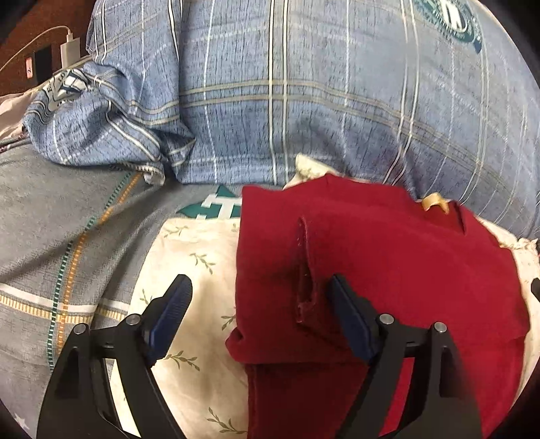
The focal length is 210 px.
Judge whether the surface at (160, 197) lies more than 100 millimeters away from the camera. yes
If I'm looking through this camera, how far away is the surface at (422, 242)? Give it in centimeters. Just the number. 12.5
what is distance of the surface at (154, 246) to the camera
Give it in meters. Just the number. 0.173
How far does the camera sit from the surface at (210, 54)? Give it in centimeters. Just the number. 17.0
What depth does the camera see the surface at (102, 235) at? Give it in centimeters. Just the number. 14.7
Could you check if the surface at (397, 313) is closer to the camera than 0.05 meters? no
